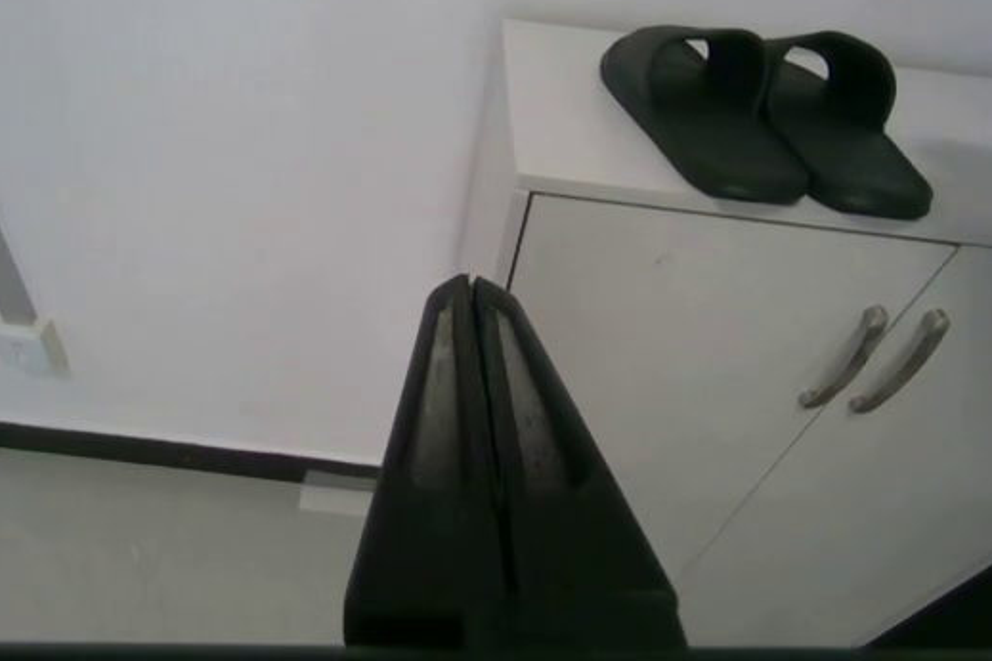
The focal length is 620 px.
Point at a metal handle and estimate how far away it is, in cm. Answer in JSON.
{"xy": [933, 325], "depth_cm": 37.9}
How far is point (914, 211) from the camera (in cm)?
33.4
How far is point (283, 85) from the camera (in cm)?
59.9
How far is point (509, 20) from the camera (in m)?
0.54
